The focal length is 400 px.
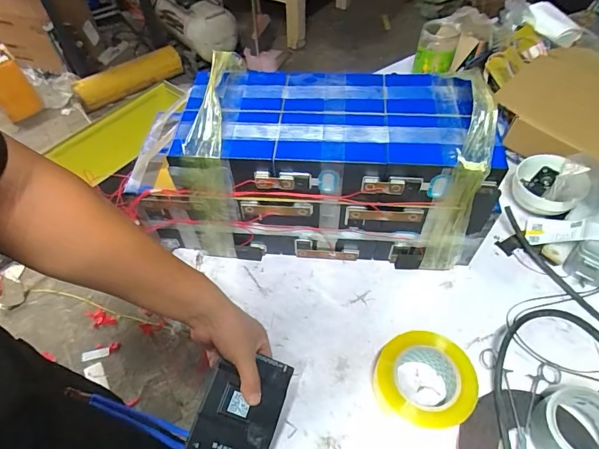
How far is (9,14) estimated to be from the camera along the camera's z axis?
2.043 m

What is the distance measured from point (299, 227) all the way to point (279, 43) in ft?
6.342

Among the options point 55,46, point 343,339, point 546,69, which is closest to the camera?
point 343,339

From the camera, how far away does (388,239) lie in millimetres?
647

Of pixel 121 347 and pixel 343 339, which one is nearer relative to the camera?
pixel 343 339

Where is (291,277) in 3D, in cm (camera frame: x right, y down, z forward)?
(-1.5, 9.2, 68.2)

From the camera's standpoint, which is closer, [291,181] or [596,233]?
[291,181]

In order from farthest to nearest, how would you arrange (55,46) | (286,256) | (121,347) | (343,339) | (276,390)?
(55,46) > (121,347) > (286,256) > (343,339) > (276,390)

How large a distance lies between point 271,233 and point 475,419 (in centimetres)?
39.7

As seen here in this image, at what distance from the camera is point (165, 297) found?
0.438 meters

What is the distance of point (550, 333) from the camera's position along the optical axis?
1.967ft

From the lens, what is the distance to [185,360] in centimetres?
130.7

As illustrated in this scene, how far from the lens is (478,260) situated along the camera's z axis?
69.6 cm

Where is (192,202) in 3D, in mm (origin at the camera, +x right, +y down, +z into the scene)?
(-165, -33, 607)

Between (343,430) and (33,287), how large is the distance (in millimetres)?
1438

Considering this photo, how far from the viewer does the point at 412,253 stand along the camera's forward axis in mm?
664

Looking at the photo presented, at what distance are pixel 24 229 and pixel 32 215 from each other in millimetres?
14

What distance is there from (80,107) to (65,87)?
0.487 ft

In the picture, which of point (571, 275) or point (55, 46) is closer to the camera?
point (571, 275)

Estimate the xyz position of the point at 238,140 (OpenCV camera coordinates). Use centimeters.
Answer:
(-8.7, -11.7, 56.2)

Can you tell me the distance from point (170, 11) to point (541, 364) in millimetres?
2291

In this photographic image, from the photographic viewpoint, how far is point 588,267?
2.094ft

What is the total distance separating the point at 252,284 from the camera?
2.226 feet
